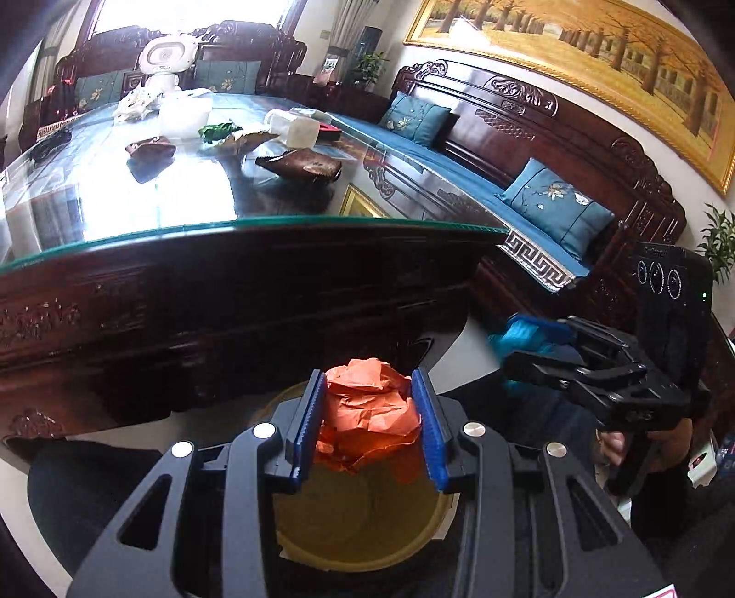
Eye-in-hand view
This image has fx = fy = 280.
The extra depth of pixel column 287, row 349 over pixel column 200, row 222 is 16.6 cm.
From the lens, pixel column 372, row 518 is about 45.9 cm away.
From the viewpoint of this photo, pixel column 344, row 501 is 48.0 cm away.
From the lens, pixel column 437, row 273 is about 42.1 cm away.
